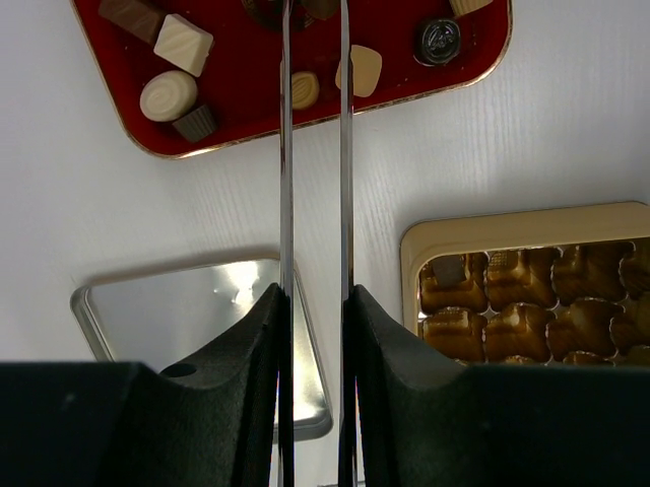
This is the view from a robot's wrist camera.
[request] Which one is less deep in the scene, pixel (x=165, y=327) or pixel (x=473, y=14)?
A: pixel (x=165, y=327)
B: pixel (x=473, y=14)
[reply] B: pixel (x=473, y=14)
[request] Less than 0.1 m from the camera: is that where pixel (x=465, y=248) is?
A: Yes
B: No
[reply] B: No
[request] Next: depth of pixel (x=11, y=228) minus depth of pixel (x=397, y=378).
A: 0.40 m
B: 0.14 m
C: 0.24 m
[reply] C: 0.24 m
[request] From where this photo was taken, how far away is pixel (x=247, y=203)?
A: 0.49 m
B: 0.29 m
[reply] B: 0.29 m
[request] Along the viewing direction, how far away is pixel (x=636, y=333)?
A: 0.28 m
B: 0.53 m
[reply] A: 0.28 m
